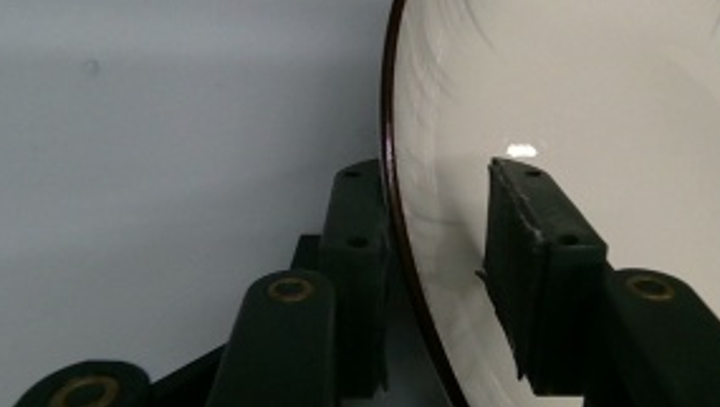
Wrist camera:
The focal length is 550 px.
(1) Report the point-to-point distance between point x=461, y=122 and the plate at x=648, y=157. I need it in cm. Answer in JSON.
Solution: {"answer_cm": 5.7}
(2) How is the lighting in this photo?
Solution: Dim, with a small bright reflection
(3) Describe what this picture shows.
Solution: A black two-fingered gripper has its fingers on either side of the dark brown rim of a cream-colored dish, with a plain grayish surface to the left.
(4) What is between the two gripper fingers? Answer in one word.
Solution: Rim
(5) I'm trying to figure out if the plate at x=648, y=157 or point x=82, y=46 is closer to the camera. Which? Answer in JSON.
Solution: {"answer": "point x=82, y=46"}
